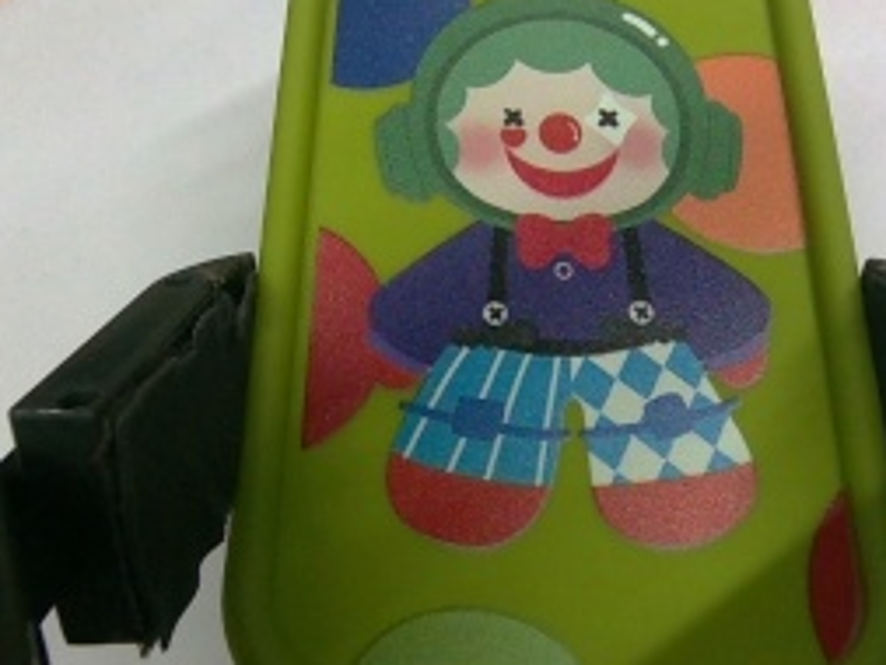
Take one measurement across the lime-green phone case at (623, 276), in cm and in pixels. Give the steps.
Actual span ≈ 6.8 cm
Opposite edges: (260, 276), (856, 276)
Apparent span = 856 - 260 = 596 px
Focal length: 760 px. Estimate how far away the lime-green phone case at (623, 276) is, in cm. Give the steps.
Distance = focal length * actual span / apparent span = 760 * 6.8 / 596 = 8.7 cm
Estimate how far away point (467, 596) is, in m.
0.077
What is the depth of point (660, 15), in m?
0.100
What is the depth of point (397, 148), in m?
0.093
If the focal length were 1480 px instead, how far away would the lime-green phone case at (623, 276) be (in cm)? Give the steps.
Distance = focal length * actual span / apparent span = 1480 * 6.8 / 596 = 16.9 cm
